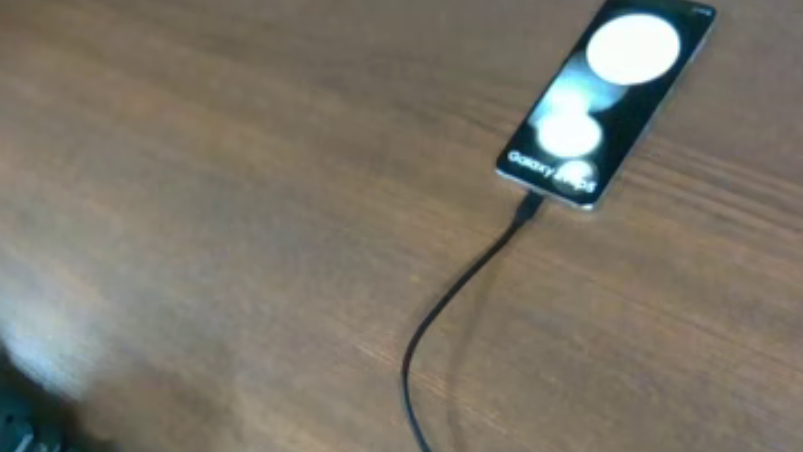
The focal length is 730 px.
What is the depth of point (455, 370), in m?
0.438
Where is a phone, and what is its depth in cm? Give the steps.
Location: (643, 39)
Edge pixels: (563, 62), (649, 119)
Apparent size = sqrt((649 - 563)^2 + (119 - 62)^2) = 103 px
Physical size: about 7.0 cm
Distance = focal length * physical size / apparent size = 730 * 7.0 / 103 = 49.6 cm
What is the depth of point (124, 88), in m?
0.643
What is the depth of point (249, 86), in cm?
59.2
